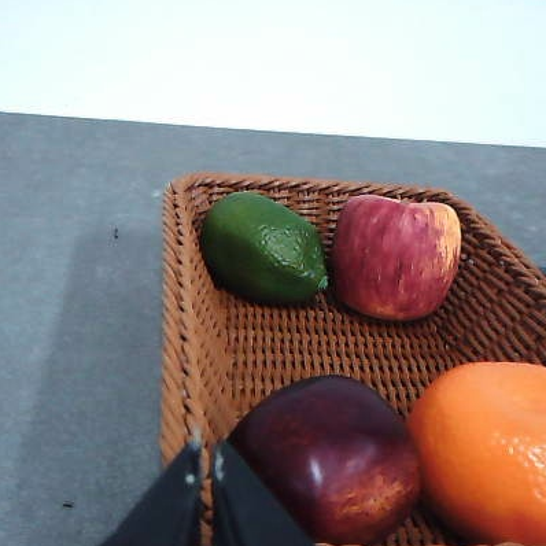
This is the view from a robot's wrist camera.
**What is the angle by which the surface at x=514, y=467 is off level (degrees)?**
45

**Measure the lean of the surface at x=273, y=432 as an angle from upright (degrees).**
52

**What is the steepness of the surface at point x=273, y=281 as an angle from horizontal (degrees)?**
89

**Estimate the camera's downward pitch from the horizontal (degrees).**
29

